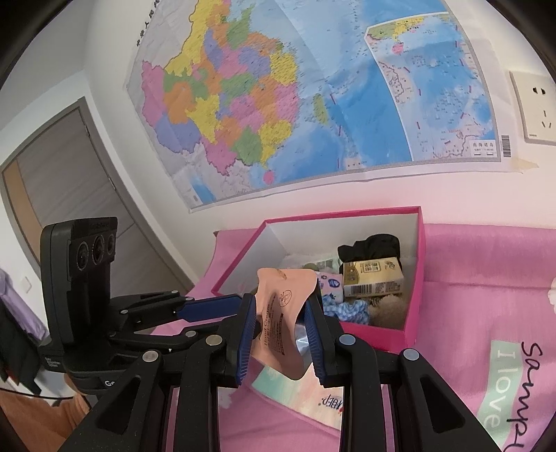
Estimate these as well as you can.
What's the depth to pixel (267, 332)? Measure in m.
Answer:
approximately 0.122 metres
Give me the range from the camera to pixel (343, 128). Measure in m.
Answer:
approximately 0.260 metres
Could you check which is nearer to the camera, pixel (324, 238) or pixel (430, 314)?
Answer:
pixel (430, 314)
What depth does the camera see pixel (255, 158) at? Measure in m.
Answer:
approximately 0.401 metres
